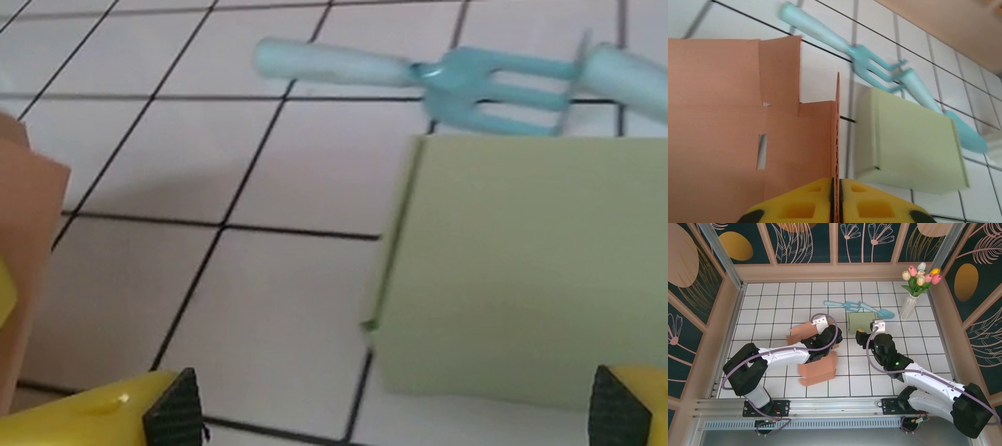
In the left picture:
Relative to my fingertips, how far to the side is the green box seen at 593,251, in cm? Count right as positive. -> 7.8
how far forward along the approach axis is the green box seen at 593,251 relative to the finger tips
Answer in cm. -> 14.3
